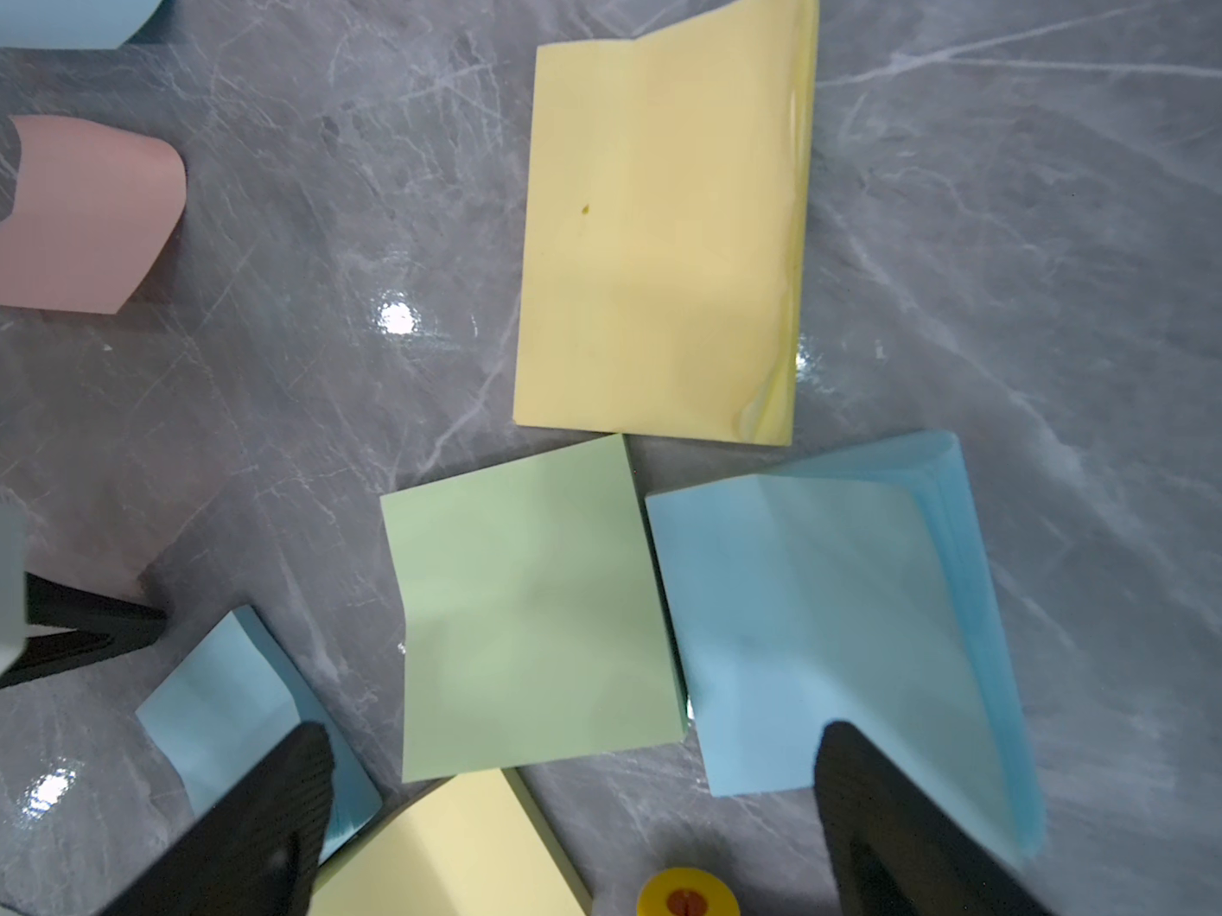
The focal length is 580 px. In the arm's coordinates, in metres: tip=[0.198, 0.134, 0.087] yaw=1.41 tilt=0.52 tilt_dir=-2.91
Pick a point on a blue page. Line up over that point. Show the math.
Blue page: pixel (232, 702)
Where the gripper would land: (627, 630)
Gap right in the picture: about -0.132 m
Gap up in the picture: about -0.035 m
Picture right, in the arm's axes = (cos(yaw), sin(yaw)) = (cos(1.41), sin(1.41)) = (0.160, 0.987)
Picture up, in the arm's axes = (-sin(yaw), cos(yaw)) = (-0.987, 0.160)
Move = gap right * picture right + gap up * picture up = -0.132 * (0.160, 0.987) + (-0.035) * (-0.987, 0.160) = (0.013, -0.136) m
New position = tip + move = (0.198, 0.134) + (0.013, -0.136) = (0.211, -0.002) m
Length of the move = sqrt(0.013^2 + (-0.136)^2) = 0.137 m
Lined up already (within 0.02 m)? 0.137 >= 0.02, so no
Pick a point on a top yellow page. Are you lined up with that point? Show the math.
Top yellow page: pixel (670, 150)
Where the gripper would land: (627, 630)
Gap right in the picture: about 0.011 m
Gap up in the picture: about 0.118 m
Picture right, in the arm's axes = (cos(yaw), sin(yaw)) = (cos(1.41), sin(1.41)) = (0.160, 0.987)
Picture up, in the arm's axes = (-sin(yaw), cos(yaw)) = (-0.987, 0.160)
Move = gap right * picture right + gap up * picture up = 0.011 * (0.160, 0.987) + 0.118 * (-0.987, 0.160) = (-0.115, 0.030) m
New position = tip + move = (0.198, 0.134) + (-0.115, 0.030) = (0.083, 0.164) m
Length of the move = sqrt((-0.115)^2 + 0.030^2) = 0.119 m
Lined up (within 0.02 m)? 0.119 >= 0.02, so no
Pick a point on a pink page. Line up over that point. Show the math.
Pink page: pixel (76, 244)
Where the gripper would land: (627, 630)
Gap right in the picture: about -0.206 m
Gap up in the picture: about 0.112 m
Picture right, in the arm's axes = (cos(yaw), sin(yaw)) = (cos(1.41), sin(1.41)) = (0.160, 0.987)
Picture up, in the arm's axes = (-sin(yaw), cos(yaw)) = (-0.987, 0.160)
Move = gap right * picture right + gap up * picture up = -0.206 * (0.160, 0.987) + 0.112 * (-0.987, 0.160) = (-0.144, -0.185) m
New position = tip + move = (0.198, 0.134) + (-0.144, -0.185) = (0.054, -0.051) m
Length of the move = sqrt((-0.144)^2 + (-0.185)^2) = 0.234 m
Lined up already (within 0.02 m)? 0.234 >= 0.02, so no
